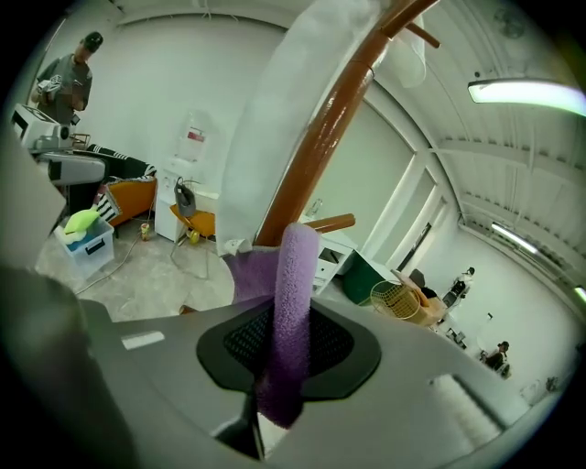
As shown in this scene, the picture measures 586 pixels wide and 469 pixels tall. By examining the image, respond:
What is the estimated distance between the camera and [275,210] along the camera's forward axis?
0.441 ft

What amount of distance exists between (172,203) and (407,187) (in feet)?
10.085

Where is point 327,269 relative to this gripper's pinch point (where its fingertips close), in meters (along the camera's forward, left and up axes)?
(1.339, -0.375, -0.385)

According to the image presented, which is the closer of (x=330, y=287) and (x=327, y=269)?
(x=327, y=269)

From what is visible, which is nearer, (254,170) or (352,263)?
(254,170)

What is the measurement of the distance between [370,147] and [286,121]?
1.951m

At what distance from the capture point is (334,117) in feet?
0.337

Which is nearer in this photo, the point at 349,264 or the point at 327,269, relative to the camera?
the point at 327,269

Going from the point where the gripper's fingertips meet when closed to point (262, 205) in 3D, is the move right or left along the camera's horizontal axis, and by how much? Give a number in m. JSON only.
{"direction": "left", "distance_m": 0.025}

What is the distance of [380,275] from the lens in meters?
1.422

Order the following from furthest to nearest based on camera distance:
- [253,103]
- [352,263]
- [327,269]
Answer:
1. [352,263]
2. [327,269]
3. [253,103]

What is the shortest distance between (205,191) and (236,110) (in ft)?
2.890

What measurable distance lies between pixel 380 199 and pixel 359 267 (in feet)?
3.430

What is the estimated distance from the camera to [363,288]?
5.350 feet

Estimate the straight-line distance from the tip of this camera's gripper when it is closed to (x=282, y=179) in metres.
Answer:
0.105

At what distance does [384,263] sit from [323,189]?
6.343ft

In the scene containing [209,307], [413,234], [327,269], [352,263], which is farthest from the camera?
[413,234]

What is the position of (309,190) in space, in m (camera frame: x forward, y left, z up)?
(0.128, -0.015, 0.037)

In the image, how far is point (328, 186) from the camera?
1612mm

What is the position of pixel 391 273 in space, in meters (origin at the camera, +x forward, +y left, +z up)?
(2.089, -1.736, -0.779)

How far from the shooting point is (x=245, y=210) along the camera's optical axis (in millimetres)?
143

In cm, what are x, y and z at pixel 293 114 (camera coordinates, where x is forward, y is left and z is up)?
(10.9, 0.0, 11.0)

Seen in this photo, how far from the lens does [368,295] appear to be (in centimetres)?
156.6

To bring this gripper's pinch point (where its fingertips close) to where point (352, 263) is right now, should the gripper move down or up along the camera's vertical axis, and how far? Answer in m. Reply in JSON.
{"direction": "down", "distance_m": 0.420}

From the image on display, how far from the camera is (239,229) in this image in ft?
0.489

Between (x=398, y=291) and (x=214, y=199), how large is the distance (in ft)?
9.076

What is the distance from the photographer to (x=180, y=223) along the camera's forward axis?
123.4 cm
